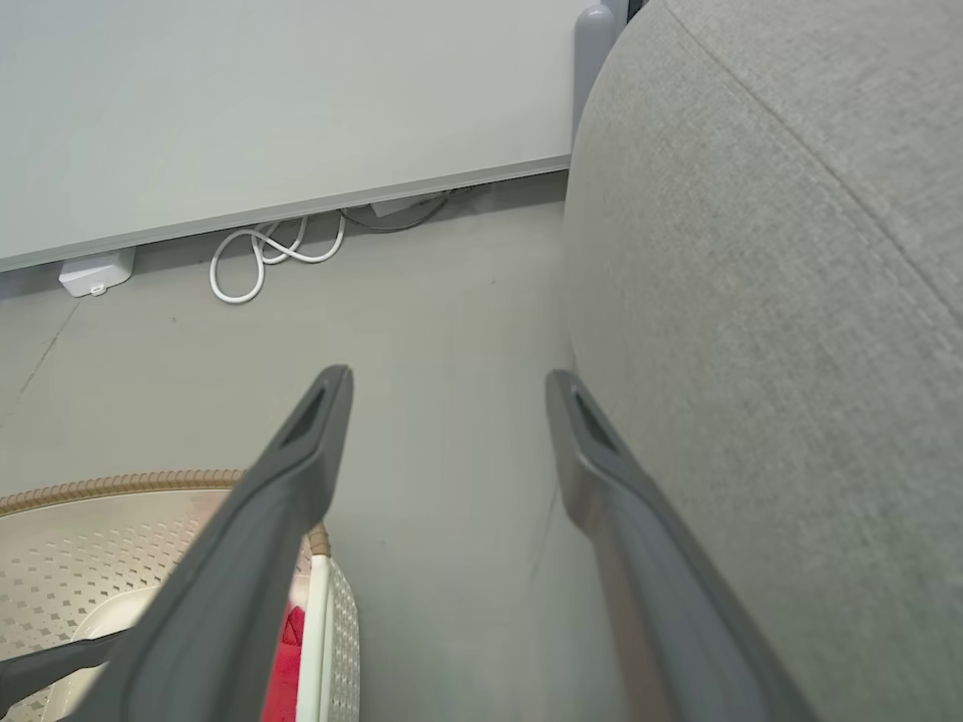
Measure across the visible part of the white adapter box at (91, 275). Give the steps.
Physical size ≈ 9.9 cm
Endpoints: (60, 282), (132, 267)
Size in pixels = √((132 − 60)² + (282 − 267)²) = 74 px
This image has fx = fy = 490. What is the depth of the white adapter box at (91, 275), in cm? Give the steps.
Depth = focal length × physical size ÷ size in pixels = 490 × 9.9 ÷ 74 = 65.6 cm
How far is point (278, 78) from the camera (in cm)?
51.6
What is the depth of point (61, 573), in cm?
35.6
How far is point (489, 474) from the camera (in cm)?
44.8
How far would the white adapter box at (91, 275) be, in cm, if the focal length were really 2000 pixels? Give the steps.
Depth = focal length × physical size ÷ size in pixels = 2000 × 9.9 ÷ 74 = 267.6 cm
